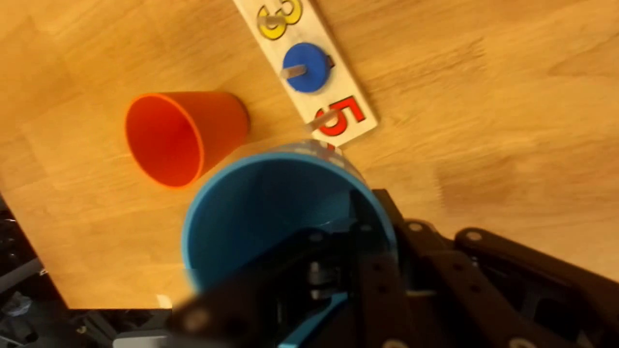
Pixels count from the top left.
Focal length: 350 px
Question: If the camera's axes are x right, y up, z backward, what are the coordinates of the orange cup relative to the camera, in cm?
Answer: (-12.4, 3.5, -31.9)

Question: What is the 3D position of the blue disc relative to the camera, given as x, y, z in cm with axes x right, y up, z backward?
Answer: (-0.3, 9.1, -26.7)

